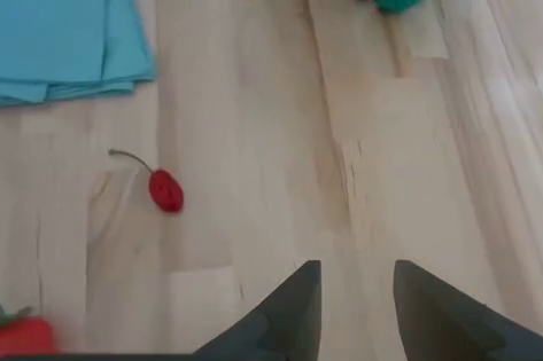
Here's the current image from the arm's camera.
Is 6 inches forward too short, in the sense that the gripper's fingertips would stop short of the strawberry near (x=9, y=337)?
no
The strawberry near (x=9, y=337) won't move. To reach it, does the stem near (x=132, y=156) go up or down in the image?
down
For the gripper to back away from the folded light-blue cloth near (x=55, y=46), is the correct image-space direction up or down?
down
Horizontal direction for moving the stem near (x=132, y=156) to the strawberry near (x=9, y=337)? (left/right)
left
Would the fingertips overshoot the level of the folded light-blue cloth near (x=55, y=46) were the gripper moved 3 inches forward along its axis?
no
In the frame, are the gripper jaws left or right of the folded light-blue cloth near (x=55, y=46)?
right
